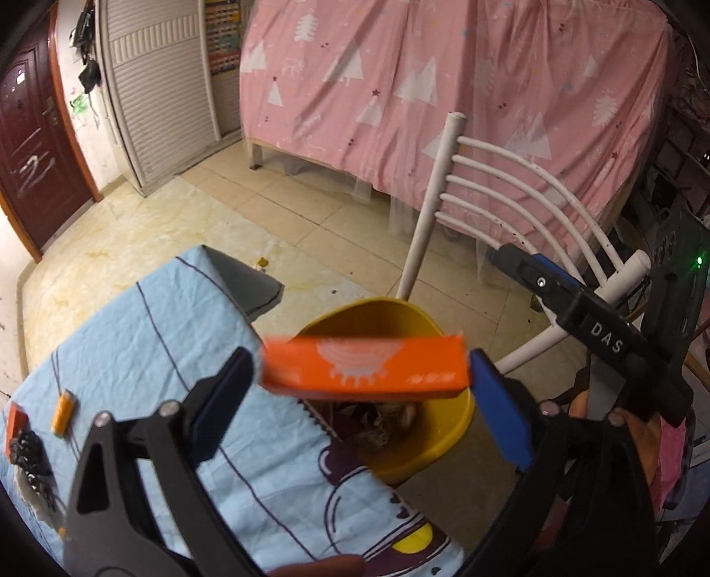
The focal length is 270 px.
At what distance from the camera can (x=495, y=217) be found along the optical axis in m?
0.387

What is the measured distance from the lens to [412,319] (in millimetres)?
384

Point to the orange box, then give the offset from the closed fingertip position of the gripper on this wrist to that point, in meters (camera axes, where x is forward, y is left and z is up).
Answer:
(364, 366), offset (-0.031, -0.002, 0.002)

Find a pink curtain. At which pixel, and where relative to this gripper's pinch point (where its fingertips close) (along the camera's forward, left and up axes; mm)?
(444, 102), offset (740, -335, 733)

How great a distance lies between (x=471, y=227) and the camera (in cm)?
42.9

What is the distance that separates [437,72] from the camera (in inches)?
32.14

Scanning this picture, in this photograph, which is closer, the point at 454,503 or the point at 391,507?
the point at 391,507

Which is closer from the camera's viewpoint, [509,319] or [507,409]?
[507,409]

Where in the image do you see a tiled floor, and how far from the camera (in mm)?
[311,222], 1402 mm

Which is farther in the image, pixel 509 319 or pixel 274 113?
pixel 274 113

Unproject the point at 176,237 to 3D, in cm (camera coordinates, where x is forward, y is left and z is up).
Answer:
(128.0, 102.5, 24.2)

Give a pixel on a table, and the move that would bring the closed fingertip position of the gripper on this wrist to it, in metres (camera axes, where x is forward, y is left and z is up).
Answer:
(147,337), offset (0.065, 0.199, -0.019)

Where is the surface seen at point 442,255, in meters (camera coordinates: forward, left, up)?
(1.300, -0.409, 0.124)

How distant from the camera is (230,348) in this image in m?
0.203

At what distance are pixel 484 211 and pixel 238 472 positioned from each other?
0.453 meters

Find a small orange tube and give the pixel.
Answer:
[62,411]

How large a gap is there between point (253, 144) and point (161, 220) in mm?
772

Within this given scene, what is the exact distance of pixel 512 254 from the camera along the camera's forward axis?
0.150 metres

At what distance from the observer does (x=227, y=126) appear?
6.069ft

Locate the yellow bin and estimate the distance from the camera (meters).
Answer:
(457, 426), 0.275 meters

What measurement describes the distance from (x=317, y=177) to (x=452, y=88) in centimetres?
100.5

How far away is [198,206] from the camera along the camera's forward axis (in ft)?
4.744

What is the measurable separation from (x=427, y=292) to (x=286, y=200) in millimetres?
940
